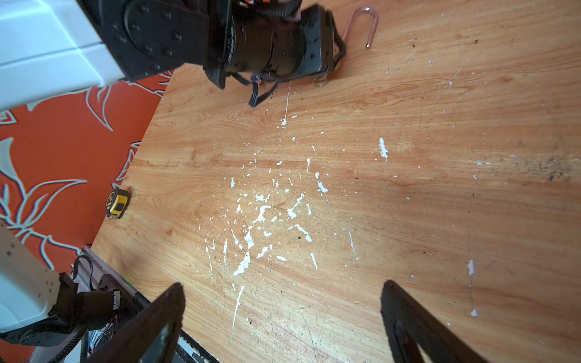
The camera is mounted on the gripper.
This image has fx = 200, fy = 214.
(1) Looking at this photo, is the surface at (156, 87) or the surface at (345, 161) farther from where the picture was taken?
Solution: The surface at (156, 87).
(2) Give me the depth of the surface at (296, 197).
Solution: 297 mm.
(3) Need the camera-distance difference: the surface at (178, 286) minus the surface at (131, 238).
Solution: -393 mm.
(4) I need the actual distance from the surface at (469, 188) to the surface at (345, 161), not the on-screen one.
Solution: 130 mm.
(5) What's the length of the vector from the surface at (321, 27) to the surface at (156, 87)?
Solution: 737 mm.
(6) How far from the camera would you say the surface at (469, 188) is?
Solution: 200 mm.
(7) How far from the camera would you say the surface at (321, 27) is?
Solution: 235 mm.
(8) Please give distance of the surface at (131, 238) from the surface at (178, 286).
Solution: 513 mm.
